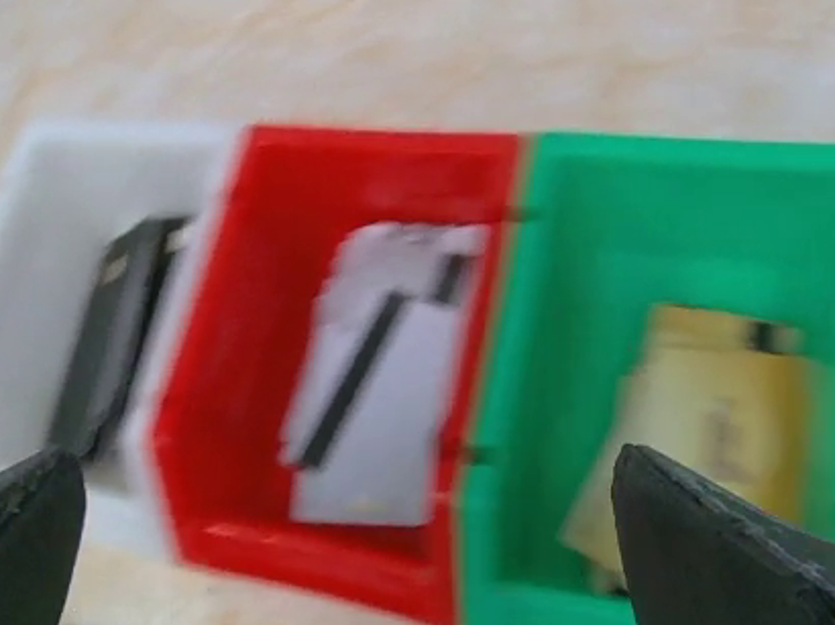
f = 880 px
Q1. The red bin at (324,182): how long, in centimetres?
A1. 17.9 centimetres.

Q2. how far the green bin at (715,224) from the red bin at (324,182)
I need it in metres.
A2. 0.157 metres.

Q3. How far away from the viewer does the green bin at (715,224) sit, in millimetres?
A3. 331 millimetres.

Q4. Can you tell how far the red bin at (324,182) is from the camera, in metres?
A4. 0.373 metres.

